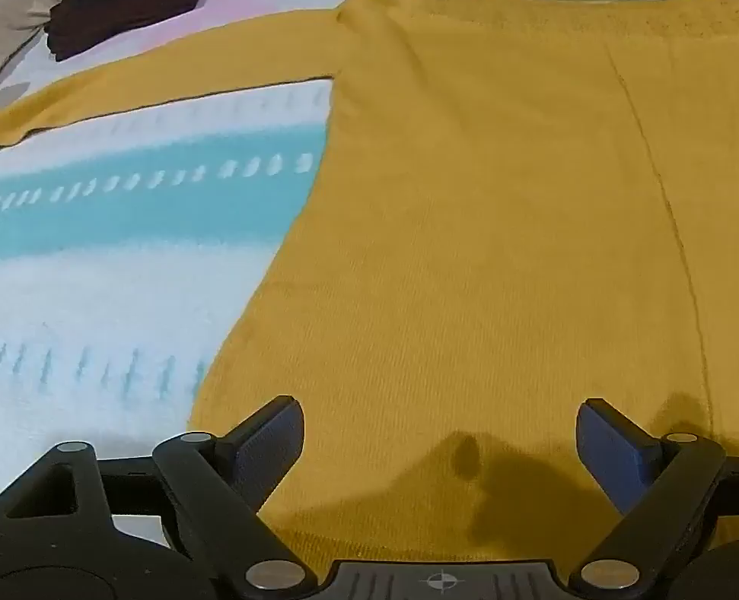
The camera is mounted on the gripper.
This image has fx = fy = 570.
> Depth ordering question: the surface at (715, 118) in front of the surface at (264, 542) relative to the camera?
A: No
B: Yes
A
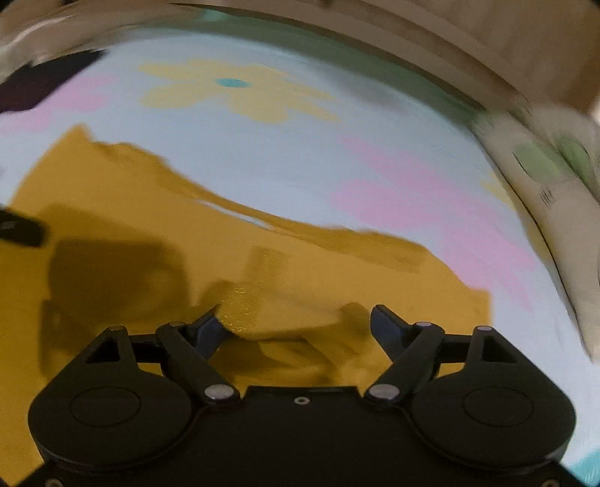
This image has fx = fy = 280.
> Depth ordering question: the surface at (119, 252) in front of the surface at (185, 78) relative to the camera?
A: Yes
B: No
A
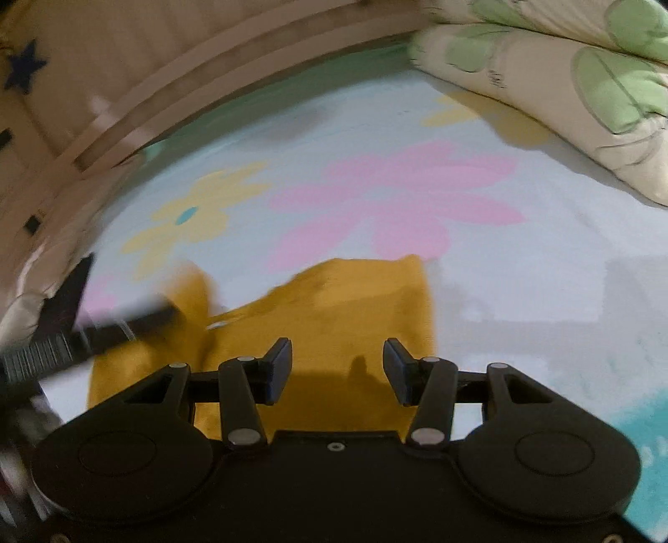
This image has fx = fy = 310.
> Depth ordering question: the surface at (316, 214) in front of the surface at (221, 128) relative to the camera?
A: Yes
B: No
A
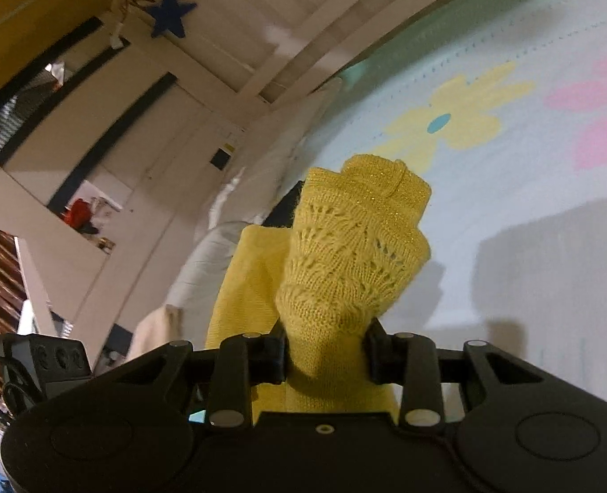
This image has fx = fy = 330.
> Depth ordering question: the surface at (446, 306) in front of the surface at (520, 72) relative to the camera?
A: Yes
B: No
A
